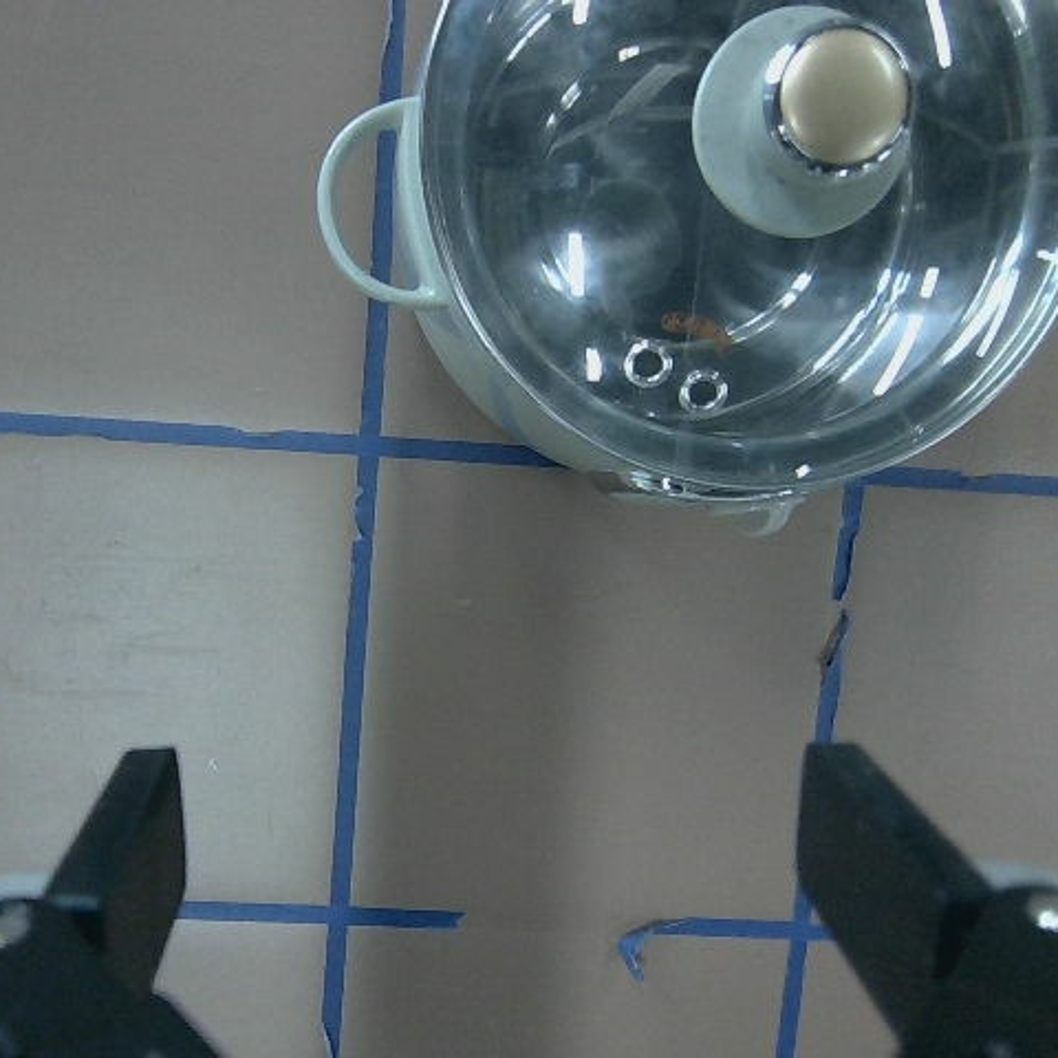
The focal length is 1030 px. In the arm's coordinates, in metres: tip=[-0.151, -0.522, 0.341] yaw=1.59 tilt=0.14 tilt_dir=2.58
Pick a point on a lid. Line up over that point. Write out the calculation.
Lid: pixel (697, 296)
Going straight down, the gripper lands at: (403, 541)
Gap right in the image ≈ 0.122 m
Gap up in the image ≈ 0.107 m
Image right, in the arm's axes = (cos(yaw), sin(yaw)) = (cos(1.59), sin(1.59)) = (-0.019, 1.000)
Image up, in the arm's axes = (-sin(yaw), cos(yaw)) = (-1.000, -0.019)
Move = gap right * image right + gap up * image up = 0.122 * (-0.019, 1.000) + 0.107 * (-1.000, -0.019) = (-0.109, 0.120) m
New position = tip + move = (-0.151, -0.522) + (-0.109, 0.120) = (-0.260, -0.402) m
Length of the move = sqrt((-0.109)^2 + 0.120^2) = 0.162 m
Lined up to begin with (within 0.02 m)? 0.162 >= 0.02, so no
